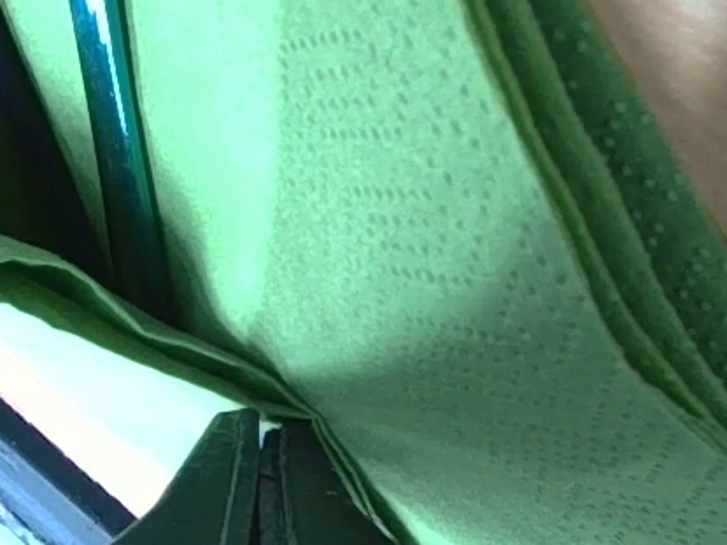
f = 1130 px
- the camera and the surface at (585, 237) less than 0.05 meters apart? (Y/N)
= N
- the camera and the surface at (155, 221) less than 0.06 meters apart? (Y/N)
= N
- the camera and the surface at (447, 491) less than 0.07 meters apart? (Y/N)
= N
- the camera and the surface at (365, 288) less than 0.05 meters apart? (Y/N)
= N
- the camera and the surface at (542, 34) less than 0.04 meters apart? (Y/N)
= N
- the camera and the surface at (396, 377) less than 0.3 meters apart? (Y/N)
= Y
